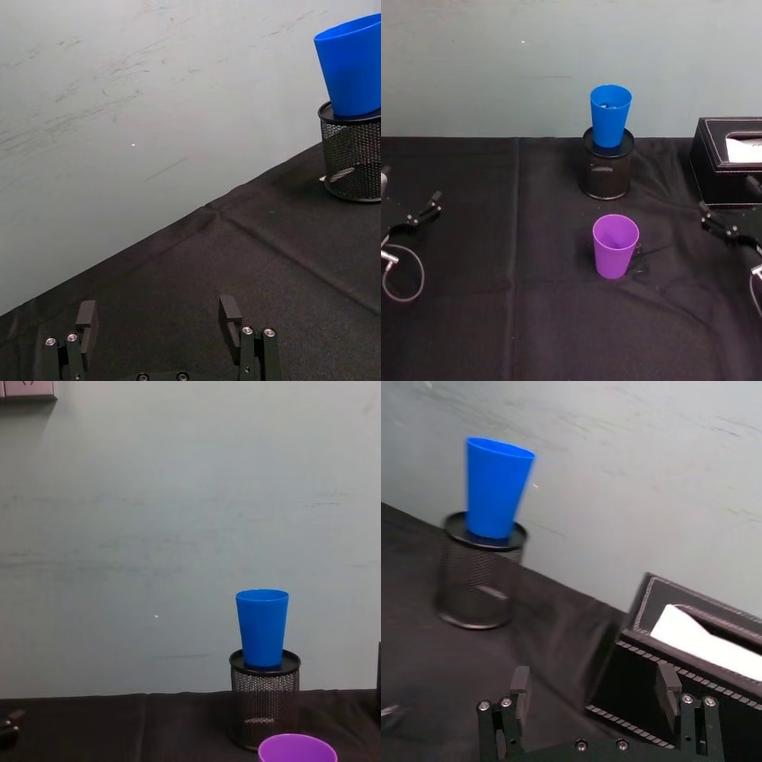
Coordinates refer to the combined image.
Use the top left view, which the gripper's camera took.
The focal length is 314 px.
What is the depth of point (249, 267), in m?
0.315
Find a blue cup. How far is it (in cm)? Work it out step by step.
Pixel: (355, 67)
Edges: (351, 21), (375, 110)
Apparent size = √((375 - 351)² + (110 - 21)²) = 92 px
Physical size ≈ 9.2 cm
Distance from the camera = focal length · physical size / apparent size = 314 · 9.2 / 92 = 31.4 cm
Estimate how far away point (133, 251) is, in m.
0.415
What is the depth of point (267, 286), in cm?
28.7
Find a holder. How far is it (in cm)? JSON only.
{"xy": [363, 155], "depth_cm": 31.4}
